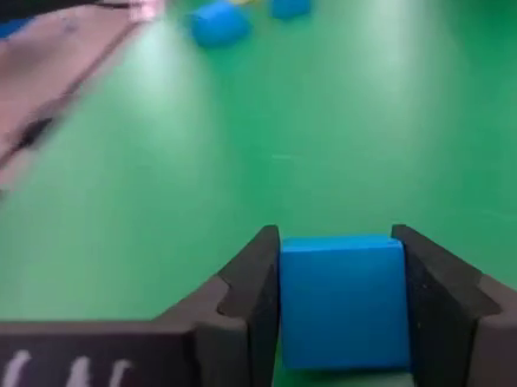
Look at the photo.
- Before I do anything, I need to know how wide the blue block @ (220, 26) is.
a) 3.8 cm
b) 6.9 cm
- a
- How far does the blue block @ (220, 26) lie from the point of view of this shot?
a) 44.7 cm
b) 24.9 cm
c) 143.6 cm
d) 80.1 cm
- b
